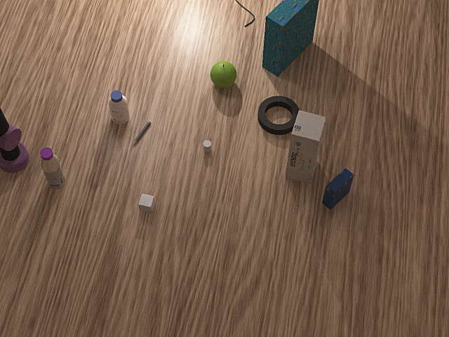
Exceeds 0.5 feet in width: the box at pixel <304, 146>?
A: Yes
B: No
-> B
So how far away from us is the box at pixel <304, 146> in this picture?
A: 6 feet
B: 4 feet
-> A
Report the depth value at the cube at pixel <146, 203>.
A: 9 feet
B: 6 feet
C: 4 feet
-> B
